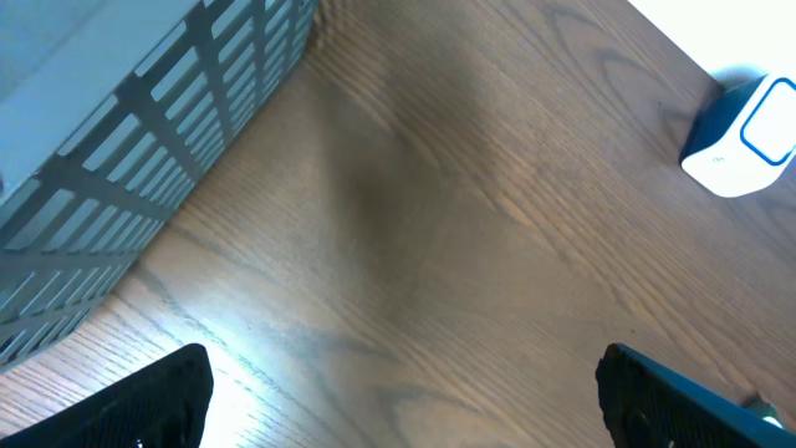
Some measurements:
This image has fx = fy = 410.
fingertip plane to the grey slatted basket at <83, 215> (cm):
9.3
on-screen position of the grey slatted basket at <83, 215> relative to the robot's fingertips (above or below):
above
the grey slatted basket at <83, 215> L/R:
left
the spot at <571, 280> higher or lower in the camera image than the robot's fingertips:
higher
